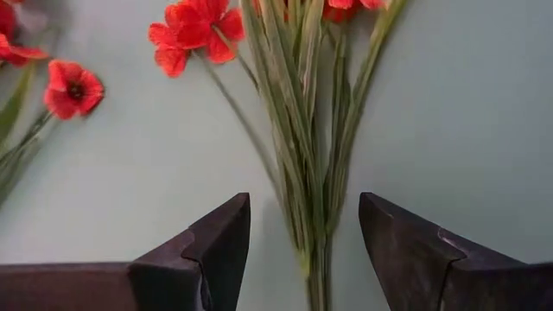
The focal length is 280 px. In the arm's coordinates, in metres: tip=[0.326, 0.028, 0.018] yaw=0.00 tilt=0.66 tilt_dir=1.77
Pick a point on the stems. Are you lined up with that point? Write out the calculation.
Stems: pixel (315, 250)
Going straight down, the gripper lands at: (307, 211)
Error right in the picture ≈ 0.002 m
Error up in the picture ≈ -0.017 m
Picture right, in the arm's axes = (cos(yaw), sin(yaw)) = (cos(0.00), sin(0.00)) = (1.000, 0.000)
Picture up, in the arm's axes = (-sin(yaw), cos(yaw)) = (0.000, 1.000)
Move = error right × picture right + error up × picture up = 0.002 × (1.000, 0.000) + (-0.017) × (0.000, 1.000) = (0.002, -0.017) m
Goal = tip + move = (0.326, 0.028) + (0.002, -0.017) = (0.328, 0.011) m
Distance to move = √(0.002² + (-0.017)²) = 0.017 m
Lined up (within 0.02 m)? 0.017 < 0.02, so yes
